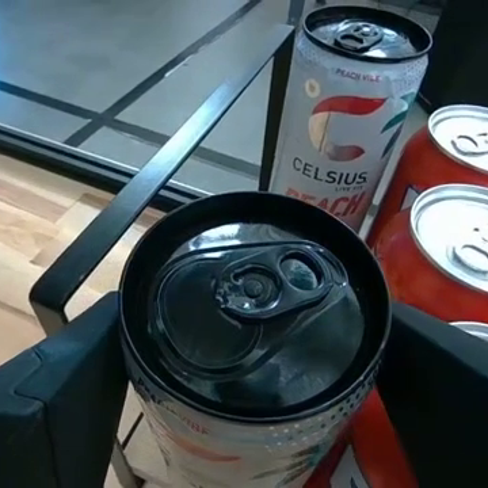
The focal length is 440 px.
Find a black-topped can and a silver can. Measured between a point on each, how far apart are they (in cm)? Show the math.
Black-topped can: at (255, 296), depth ≈ 8.9 cm
Silver can: at (358, 68), depth ≈ 17.2 cm
Offset in the image plane ≈ 9.2 cm
Depth offset = 17.2 − 8.9 = 8.3 cm
Straight-line distance = √(offset in the image plane² + depth offset²) = √(9.2² + 8.3²) = 12.4 cm
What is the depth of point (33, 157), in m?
0.42
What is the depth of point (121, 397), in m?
0.09
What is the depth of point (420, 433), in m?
0.08
